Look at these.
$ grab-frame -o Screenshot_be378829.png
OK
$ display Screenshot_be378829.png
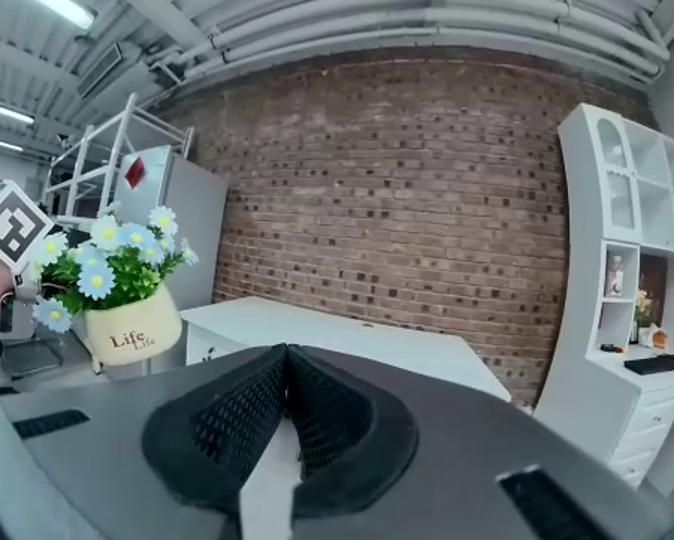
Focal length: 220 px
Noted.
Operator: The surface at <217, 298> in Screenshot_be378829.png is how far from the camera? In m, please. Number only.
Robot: 1.49
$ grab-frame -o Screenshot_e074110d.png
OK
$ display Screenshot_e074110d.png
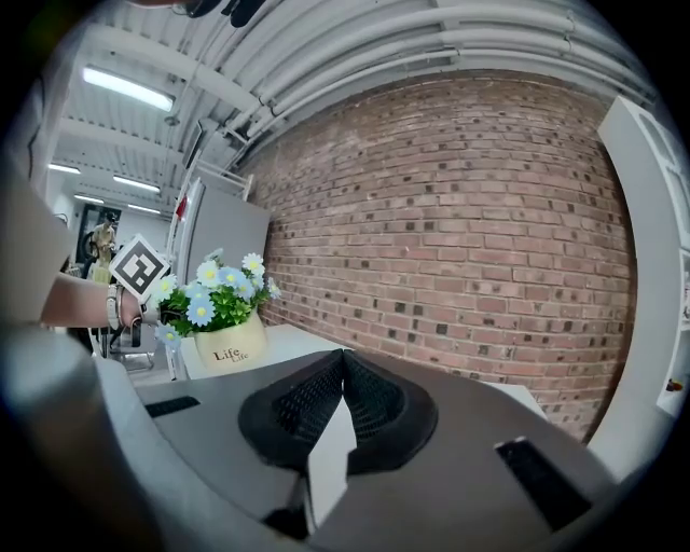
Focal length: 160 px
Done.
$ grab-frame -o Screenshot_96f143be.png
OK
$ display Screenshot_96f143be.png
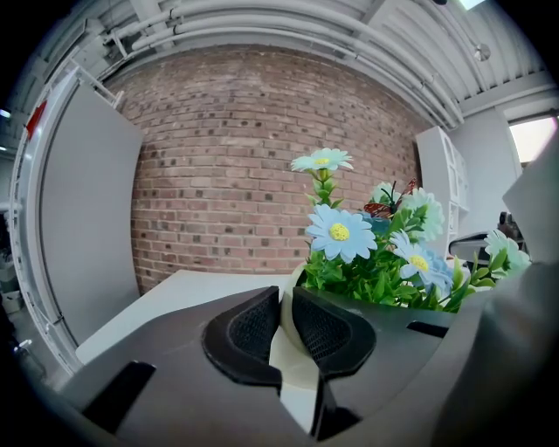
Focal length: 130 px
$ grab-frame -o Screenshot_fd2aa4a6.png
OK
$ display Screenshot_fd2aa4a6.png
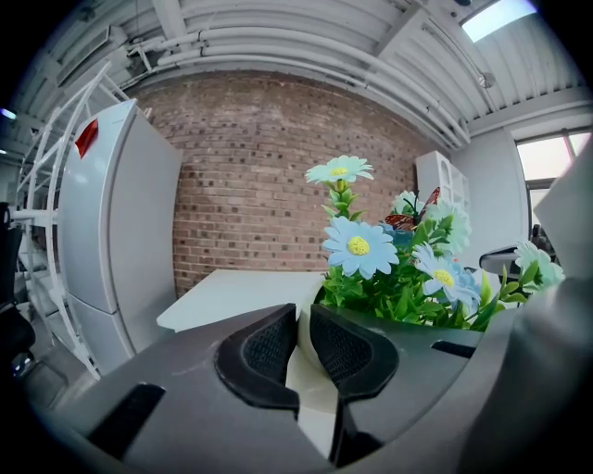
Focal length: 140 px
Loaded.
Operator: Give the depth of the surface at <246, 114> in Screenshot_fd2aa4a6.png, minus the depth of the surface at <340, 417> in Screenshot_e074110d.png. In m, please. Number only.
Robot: 0.52
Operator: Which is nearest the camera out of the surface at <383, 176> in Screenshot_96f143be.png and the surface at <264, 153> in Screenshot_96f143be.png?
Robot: surface at <264, 153> in Screenshot_96f143be.png
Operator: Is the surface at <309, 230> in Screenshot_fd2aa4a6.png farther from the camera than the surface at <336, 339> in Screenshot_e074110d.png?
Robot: Yes
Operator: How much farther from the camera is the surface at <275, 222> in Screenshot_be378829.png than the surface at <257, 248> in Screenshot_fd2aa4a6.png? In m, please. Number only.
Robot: 0.43
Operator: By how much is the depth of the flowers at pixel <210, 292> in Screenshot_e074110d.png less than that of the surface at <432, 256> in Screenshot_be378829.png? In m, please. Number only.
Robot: 0.99
